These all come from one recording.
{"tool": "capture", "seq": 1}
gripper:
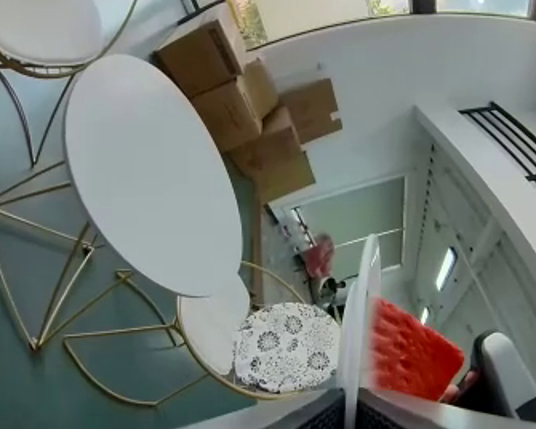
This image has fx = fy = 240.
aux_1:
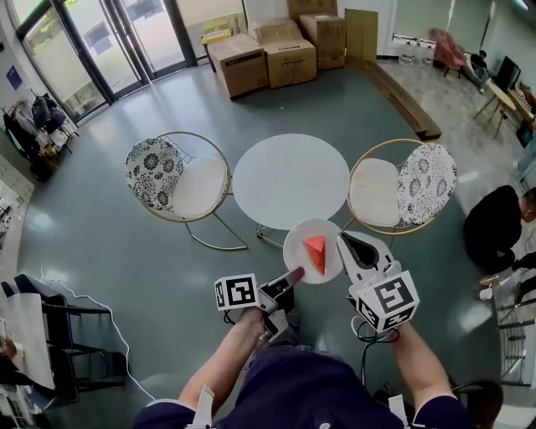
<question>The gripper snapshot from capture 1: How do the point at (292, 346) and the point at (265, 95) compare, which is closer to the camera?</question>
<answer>point at (292, 346)</answer>
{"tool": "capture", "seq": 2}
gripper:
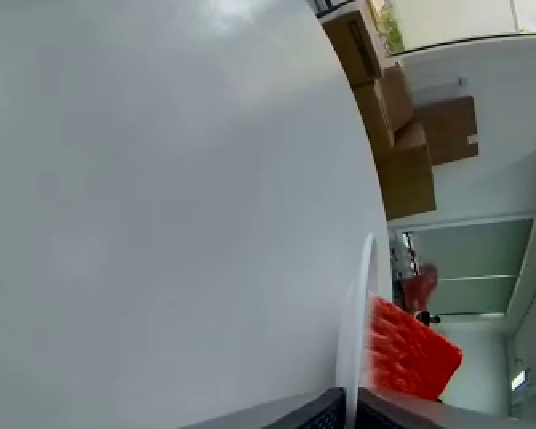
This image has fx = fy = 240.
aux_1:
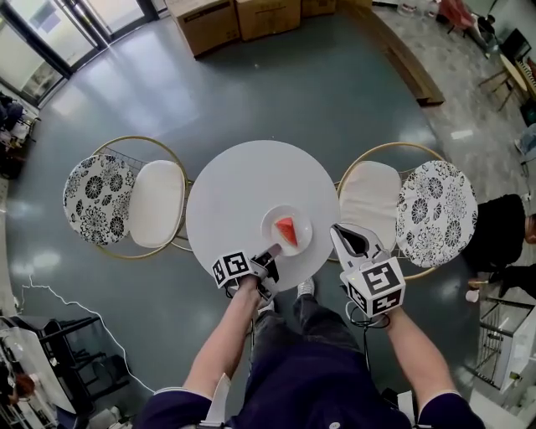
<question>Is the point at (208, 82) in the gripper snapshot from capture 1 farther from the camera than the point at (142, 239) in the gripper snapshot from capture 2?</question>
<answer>yes</answer>
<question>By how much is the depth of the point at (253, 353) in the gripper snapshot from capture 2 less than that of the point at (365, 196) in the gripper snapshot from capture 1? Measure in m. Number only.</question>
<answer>3.81</answer>
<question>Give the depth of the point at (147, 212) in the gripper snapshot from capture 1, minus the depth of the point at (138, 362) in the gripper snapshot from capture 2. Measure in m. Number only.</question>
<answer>0.31</answer>
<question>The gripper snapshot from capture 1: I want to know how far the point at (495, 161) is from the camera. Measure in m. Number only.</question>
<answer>1.73</answer>
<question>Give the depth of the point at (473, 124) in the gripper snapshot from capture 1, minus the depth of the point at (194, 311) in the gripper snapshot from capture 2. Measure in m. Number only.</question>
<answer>2.33</answer>
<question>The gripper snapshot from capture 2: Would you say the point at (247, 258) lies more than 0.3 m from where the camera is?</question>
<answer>no</answer>
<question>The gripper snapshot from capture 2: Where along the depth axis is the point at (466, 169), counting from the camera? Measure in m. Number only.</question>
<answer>2.23</answer>
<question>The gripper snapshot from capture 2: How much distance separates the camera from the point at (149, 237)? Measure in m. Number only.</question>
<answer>0.09</answer>
